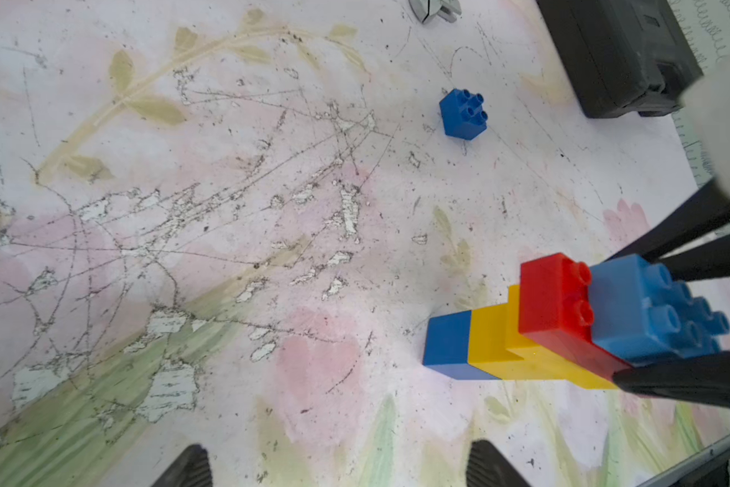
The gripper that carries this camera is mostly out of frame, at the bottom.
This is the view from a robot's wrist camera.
How far does the red toy block located at column 555, row 319 sit to either side of the jaws?
[A] 8.4 cm right
[B] 8.4 cm left

[A] 8.4 cm right

How much left-right adjustment before the fingers are lined up with the blue square lego brick located at column 652, row 325?
[A] 11.3 cm left
[B] 11.3 cm right

[B] 11.3 cm right

how far ahead along the gripper direction is the red toy block located at column 555, row 319
[A] 5.7 cm
[B] 9.0 cm
[C] 22.9 cm
[D] 14.4 cm

[A] 5.7 cm

Teleop check — nudging the hand 10 cm forward, would it still be short of the blue square lego brick located at column 652, row 325?
[A] No
[B] Yes

[A] No

